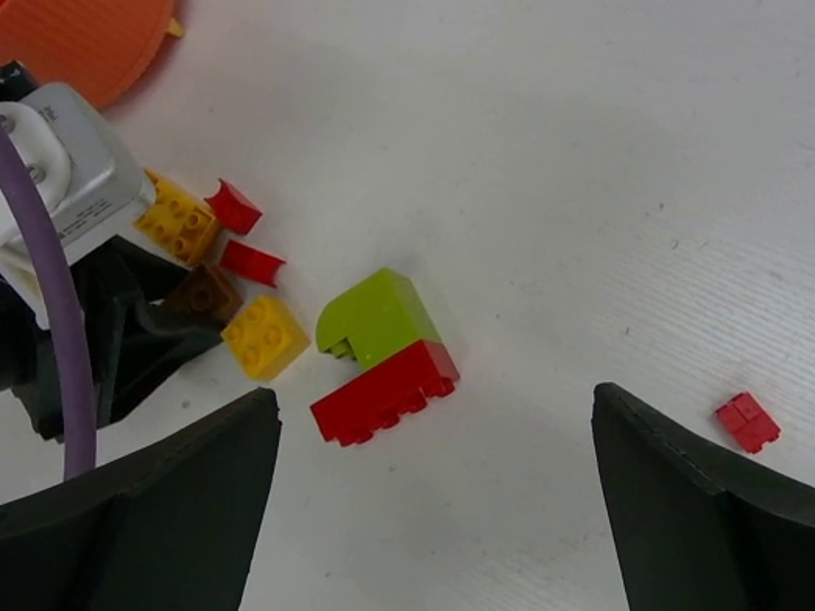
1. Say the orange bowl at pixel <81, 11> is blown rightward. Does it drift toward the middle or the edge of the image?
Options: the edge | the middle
the middle
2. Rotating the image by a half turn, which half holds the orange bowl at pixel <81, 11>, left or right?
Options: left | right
right
